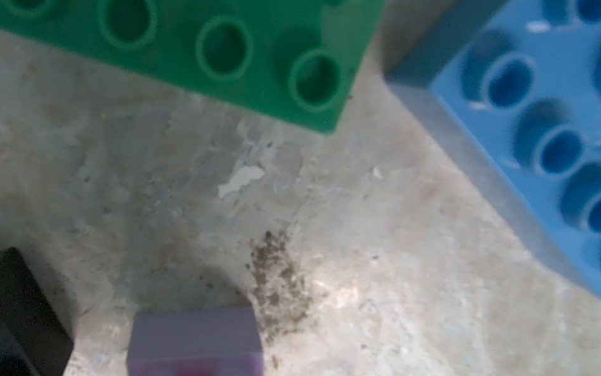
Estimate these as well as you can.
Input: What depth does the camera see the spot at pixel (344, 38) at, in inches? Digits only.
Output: 3.1
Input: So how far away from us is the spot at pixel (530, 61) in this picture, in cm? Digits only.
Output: 8.4
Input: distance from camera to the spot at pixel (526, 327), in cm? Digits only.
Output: 13.0
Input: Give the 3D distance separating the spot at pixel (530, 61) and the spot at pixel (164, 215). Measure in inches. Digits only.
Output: 3.0
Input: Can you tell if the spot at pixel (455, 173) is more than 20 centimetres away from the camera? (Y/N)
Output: N
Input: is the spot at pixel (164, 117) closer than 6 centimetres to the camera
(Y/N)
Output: N
